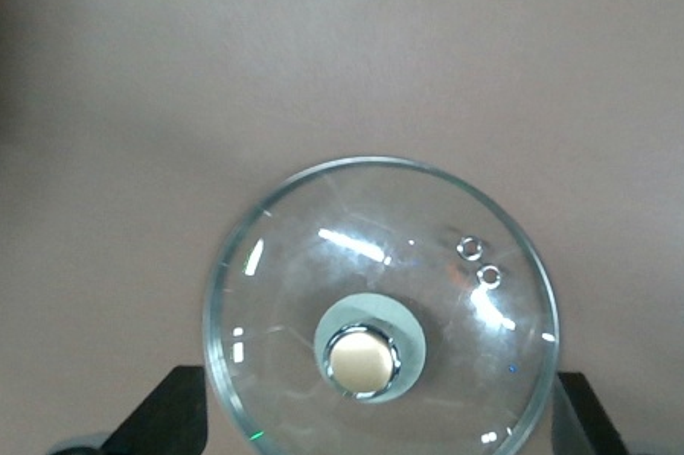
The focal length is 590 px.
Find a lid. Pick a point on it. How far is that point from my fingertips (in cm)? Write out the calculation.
Where the fingertips would meet: at (380, 403), depth ≈ 16.4 cm
Lid: at (444, 264), depth ≈ 39.7 cm
Forward = object depth - fingertip depth = 39.7 - 16.4 = 23.3 cm
Right of the fingertips ≈ 2.8 cm
Down from the fingertips ≈ -0.6 cm
Straight-line distance = sqrt(forward^2 + right^2 + down^2) = sqrt(23.3^2 + 2.8^2 + (-0.6)^2) = 23.5 cm
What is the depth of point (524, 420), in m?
0.397
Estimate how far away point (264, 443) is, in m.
0.413
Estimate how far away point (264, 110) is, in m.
0.403
